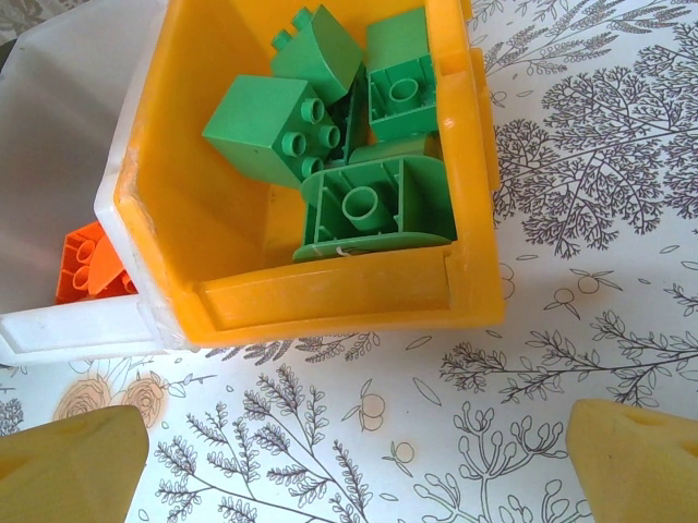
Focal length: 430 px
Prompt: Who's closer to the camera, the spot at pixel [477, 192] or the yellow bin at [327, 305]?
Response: spot at pixel [477, 192]

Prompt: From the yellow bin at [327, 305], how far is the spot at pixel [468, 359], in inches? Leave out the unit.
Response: 2

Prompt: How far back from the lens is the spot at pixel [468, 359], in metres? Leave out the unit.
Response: 0.16

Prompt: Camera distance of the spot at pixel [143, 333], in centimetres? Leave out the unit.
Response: 17

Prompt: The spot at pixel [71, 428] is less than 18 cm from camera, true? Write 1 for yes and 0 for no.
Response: 1

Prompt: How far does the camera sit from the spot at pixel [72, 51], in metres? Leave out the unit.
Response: 0.24

